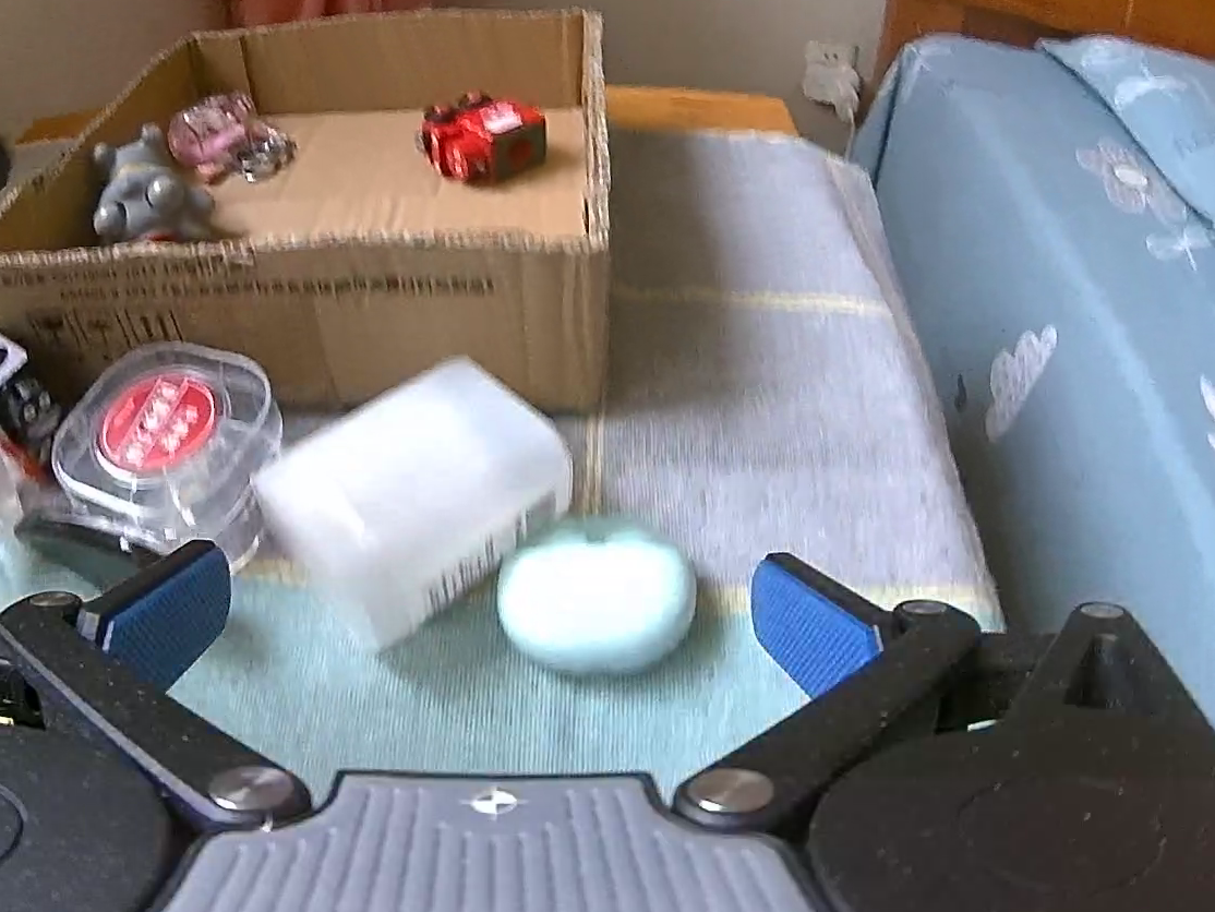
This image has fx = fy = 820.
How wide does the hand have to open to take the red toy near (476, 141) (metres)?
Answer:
I'd estimate 0.07 m.
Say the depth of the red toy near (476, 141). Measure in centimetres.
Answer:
39 cm.
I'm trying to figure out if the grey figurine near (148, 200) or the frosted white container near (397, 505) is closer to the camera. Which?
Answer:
The frosted white container, I think.
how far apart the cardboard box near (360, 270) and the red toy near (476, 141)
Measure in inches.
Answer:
About 6 in apart.
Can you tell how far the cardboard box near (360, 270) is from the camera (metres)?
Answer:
Around 0.26 m.
